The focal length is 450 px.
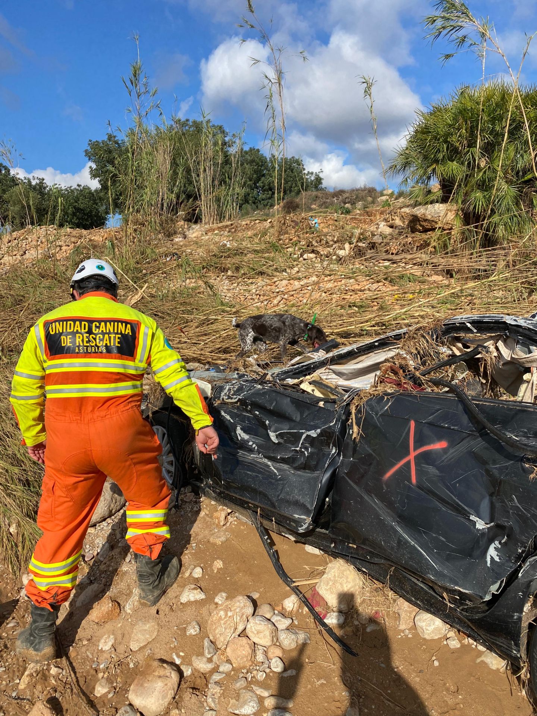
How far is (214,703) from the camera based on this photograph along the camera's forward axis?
190 cm

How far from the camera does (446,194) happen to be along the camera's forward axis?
26.2 feet

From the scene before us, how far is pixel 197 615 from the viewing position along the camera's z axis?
2352 mm

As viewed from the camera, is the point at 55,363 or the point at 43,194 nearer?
the point at 55,363

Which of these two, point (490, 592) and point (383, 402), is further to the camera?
point (383, 402)

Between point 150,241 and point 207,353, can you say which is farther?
point 150,241

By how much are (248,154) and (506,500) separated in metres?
16.6

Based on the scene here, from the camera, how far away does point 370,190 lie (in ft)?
71.1

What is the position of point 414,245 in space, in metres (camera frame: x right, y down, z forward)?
(2.48, -1.91, 7.70)

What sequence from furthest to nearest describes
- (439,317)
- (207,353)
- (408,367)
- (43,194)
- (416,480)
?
(43,194) > (207,353) > (439,317) > (408,367) > (416,480)

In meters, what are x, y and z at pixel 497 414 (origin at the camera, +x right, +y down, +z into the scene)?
(0.91, 0.22, 1.80)

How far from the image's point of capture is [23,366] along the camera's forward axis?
6.96 feet

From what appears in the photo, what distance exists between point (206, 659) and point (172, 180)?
7768 mm

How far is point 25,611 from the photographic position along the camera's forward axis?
2584 millimetres

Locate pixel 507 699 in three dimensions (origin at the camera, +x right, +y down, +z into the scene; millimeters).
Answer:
(922, 1319, 1747)

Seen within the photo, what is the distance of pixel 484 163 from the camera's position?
716 cm

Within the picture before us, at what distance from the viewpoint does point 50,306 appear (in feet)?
18.1

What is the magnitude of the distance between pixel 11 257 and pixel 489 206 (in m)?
8.53

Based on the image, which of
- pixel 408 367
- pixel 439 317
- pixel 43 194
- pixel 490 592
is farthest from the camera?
pixel 43 194

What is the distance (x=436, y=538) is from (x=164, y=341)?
4.94ft

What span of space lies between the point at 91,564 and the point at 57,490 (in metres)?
0.94

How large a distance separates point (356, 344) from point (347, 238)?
581 cm

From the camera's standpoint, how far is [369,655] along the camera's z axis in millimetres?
2047
